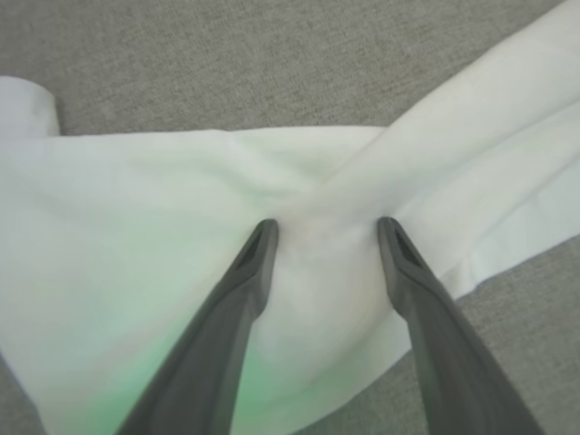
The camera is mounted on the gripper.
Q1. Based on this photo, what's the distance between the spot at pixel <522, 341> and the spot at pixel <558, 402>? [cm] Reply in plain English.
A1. The straight-line distance between the spot at pixel <522, 341> and the spot at pixel <558, 402> is 2.3 cm.

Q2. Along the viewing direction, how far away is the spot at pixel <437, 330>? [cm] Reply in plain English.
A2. The spot at pixel <437, 330> sits 6.4 cm from the camera.

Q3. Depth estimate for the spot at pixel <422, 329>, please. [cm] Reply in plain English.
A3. The spot at pixel <422, 329> appears at a camera distance of 6.7 cm.

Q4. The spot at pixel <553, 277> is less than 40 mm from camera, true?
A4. no

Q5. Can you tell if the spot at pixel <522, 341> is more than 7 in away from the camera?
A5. no

